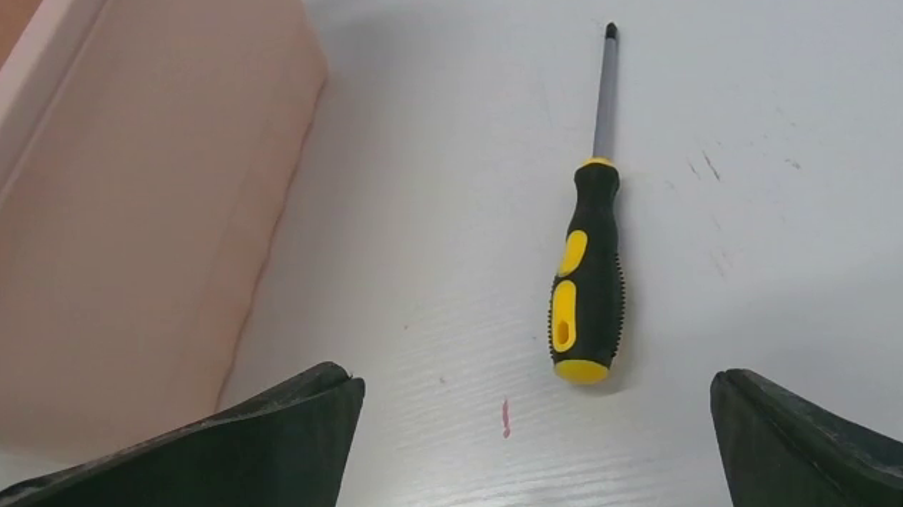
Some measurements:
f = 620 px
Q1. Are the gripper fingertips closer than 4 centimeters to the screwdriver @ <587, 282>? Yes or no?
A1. No.

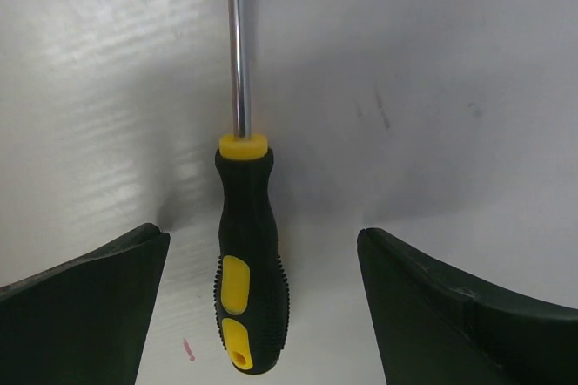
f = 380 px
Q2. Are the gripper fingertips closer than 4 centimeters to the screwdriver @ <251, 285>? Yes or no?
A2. Yes.

